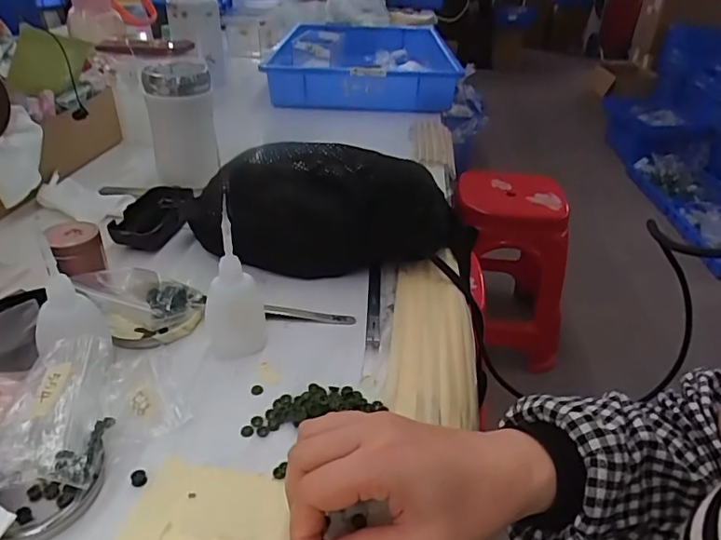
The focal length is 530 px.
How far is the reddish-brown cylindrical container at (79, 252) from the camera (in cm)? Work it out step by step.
Edge pixels: (51, 252), (102, 241)
True span ≈ 4.3 cm
Span in the image = √((102 - 51)² + (252 - 241)²) = 52 px
Depth = focal length × true span / span in the image = 530 × 4.3 / 52 = 43.8 cm
